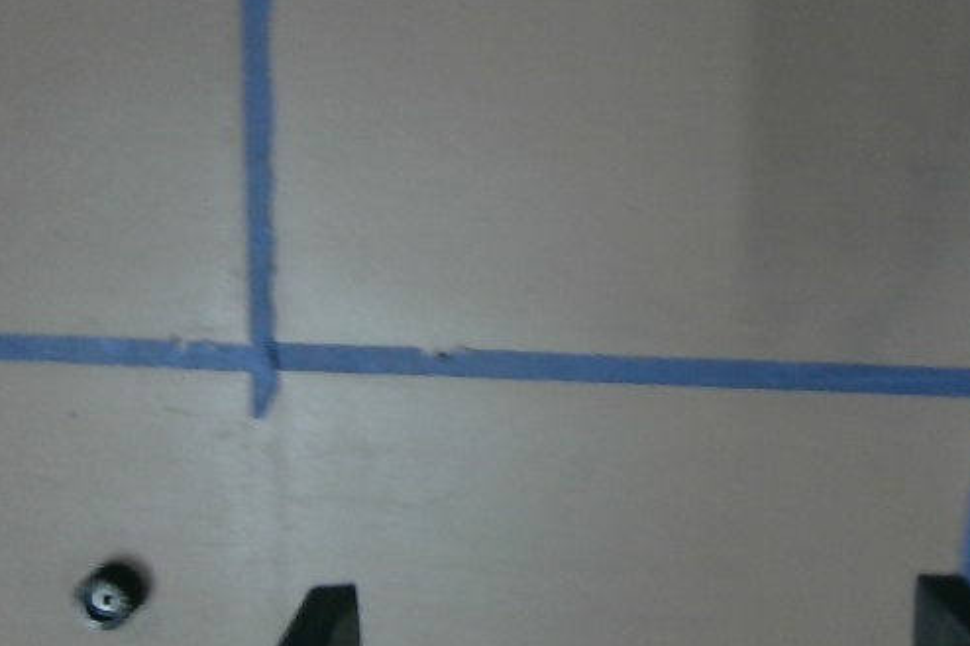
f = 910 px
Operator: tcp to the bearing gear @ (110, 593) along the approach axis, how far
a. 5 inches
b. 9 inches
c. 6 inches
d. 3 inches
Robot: c
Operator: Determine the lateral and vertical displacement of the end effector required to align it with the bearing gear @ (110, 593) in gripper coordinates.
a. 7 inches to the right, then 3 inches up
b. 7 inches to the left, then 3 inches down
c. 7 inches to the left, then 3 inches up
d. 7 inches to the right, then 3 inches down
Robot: b
